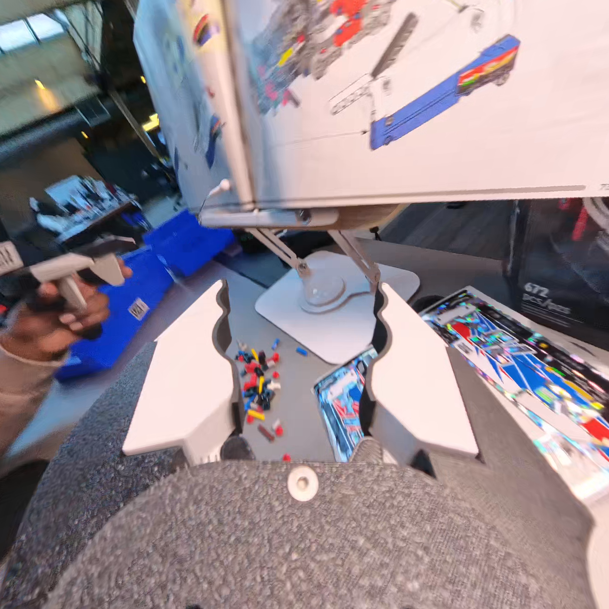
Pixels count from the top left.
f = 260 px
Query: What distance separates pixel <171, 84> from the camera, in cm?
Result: 26.7
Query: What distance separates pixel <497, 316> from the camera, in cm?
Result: 23.0
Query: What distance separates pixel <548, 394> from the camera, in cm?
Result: 17.4
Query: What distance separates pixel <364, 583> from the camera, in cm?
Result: 3.8
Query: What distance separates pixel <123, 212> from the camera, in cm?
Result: 259.5
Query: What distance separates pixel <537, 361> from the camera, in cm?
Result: 19.1
